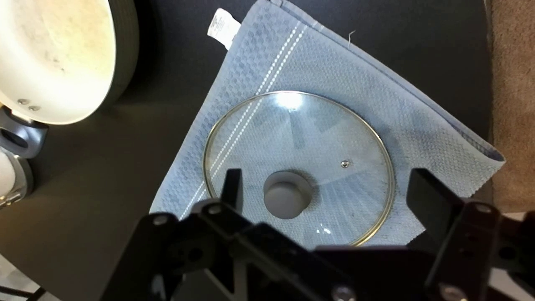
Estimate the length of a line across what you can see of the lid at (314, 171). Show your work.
Physical size ≈ 25.9 cm
Edges: (215, 125), (390, 207)
Apparent size = √((390 − 215)² + (207 − 125)²) = 193 px
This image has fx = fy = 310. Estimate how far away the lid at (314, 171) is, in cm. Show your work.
Depth = focal length × physical size / apparent size = 310 × 25.9 / 193 = 41.6 cm
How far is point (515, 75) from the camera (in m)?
0.95
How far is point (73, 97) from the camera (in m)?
0.45
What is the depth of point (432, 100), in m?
0.34
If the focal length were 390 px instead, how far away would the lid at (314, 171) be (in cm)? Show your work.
Depth = focal length × physical size / apparent size = 390 × 25.9 / 193 = 52.3 cm
